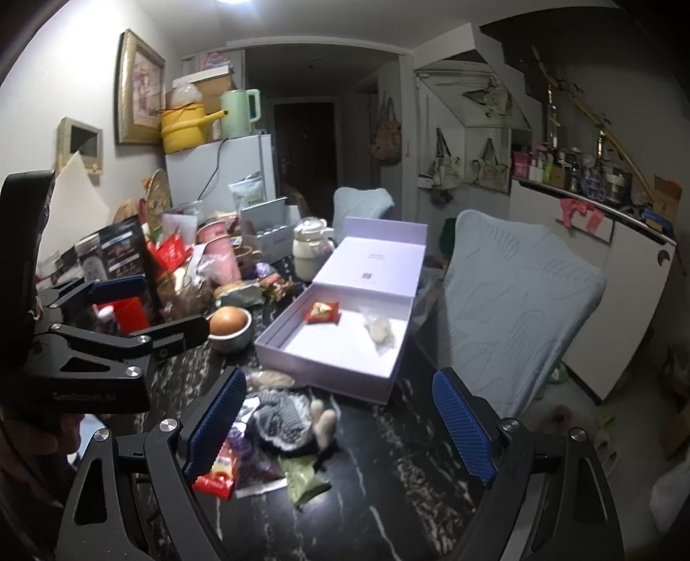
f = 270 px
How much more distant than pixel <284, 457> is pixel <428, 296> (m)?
1.5 m
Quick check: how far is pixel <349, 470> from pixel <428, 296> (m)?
1.6 m
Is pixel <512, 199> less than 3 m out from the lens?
Yes
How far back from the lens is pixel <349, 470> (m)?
0.3 m
